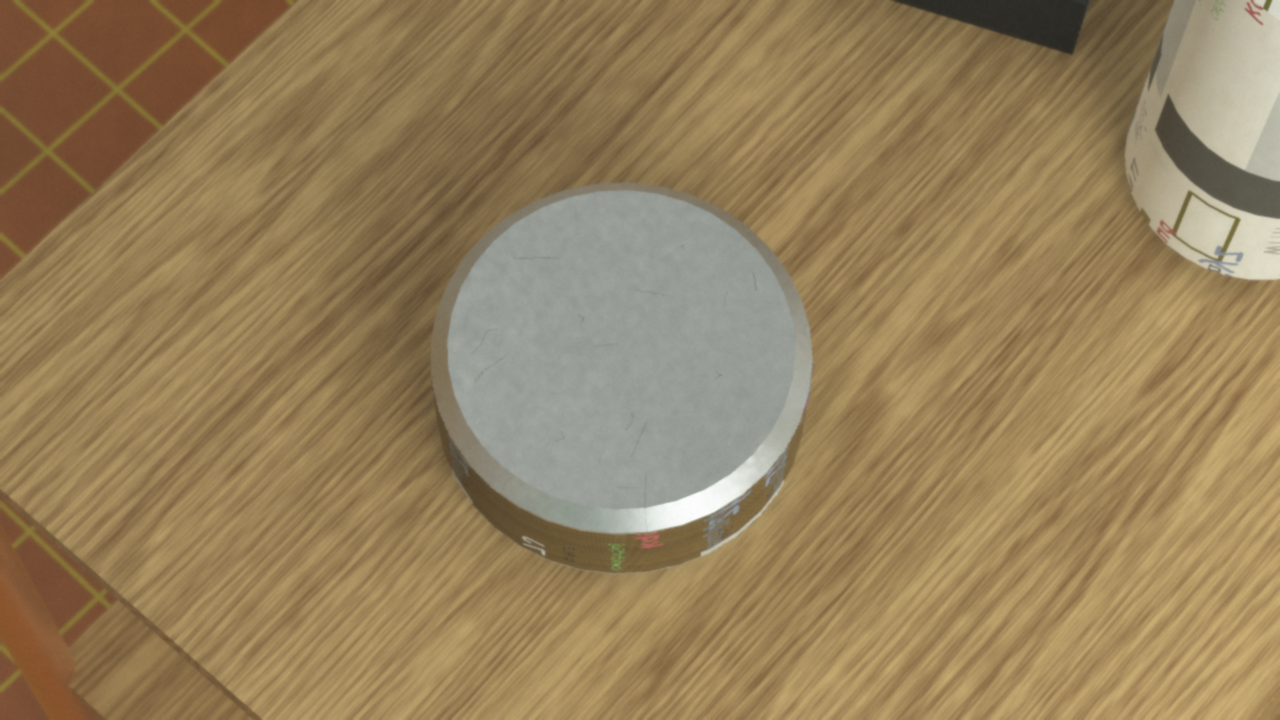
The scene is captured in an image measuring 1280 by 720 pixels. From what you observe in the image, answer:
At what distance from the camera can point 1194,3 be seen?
24.33 inches

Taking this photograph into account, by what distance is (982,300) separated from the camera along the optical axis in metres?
0.690

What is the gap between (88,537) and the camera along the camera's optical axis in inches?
26.13

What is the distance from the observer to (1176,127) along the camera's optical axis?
651 mm

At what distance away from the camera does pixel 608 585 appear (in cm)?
66.0

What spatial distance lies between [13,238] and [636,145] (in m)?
0.541

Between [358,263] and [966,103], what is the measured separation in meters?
0.152

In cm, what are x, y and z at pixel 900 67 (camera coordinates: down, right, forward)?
(-7.1, 6.4, 71.4)

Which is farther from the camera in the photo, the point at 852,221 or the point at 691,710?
the point at 852,221

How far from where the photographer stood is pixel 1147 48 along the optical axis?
0.717 metres

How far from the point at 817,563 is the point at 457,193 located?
12.6 cm

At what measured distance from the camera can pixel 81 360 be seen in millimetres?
681

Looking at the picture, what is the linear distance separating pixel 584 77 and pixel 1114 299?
139mm

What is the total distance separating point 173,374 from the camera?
2.230ft

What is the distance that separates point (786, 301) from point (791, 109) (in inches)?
2.99

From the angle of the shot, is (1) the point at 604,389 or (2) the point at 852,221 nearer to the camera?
(1) the point at 604,389

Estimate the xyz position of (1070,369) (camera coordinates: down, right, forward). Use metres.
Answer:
(0.002, 0.101, 0.683)

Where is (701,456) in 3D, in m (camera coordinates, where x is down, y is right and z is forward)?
(0.021, 0.013, 0.635)

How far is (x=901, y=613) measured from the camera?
0.659m

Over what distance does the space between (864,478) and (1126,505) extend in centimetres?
6.0
